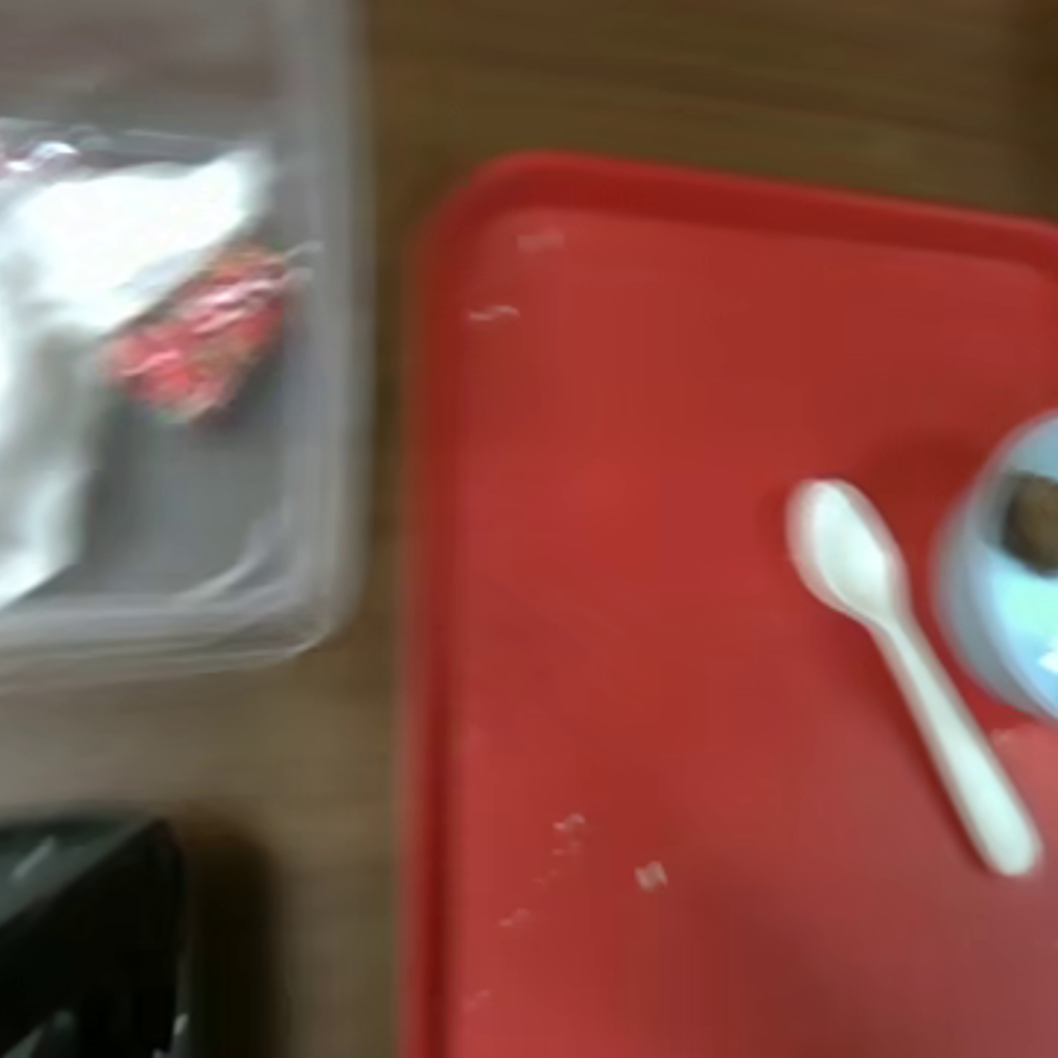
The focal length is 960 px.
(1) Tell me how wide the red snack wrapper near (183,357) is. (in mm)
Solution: I'd estimate 33 millimeters.
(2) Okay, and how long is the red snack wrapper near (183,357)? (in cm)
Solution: My estimate is 6.0 centimeters.
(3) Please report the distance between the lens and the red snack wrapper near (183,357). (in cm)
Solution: 29.1 centimeters or so.
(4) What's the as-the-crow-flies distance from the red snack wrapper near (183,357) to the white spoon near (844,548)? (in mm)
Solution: approx 228 millimeters
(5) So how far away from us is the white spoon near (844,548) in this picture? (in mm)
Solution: That's 347 millimeters.
